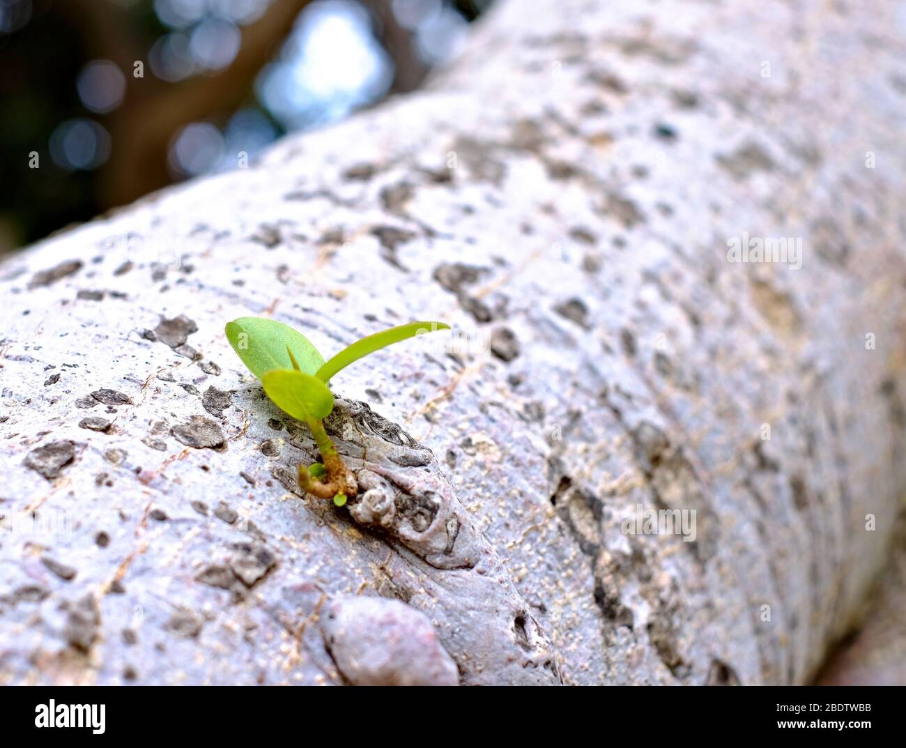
How far does the small green leaf seen at <375, 346> extend at its longest? I need it in cm.
Answer:
2.5 cm
Give me the depth of the small green leaf seen at <375, 346>. I need it in cm.
Answer:
22.4 cm
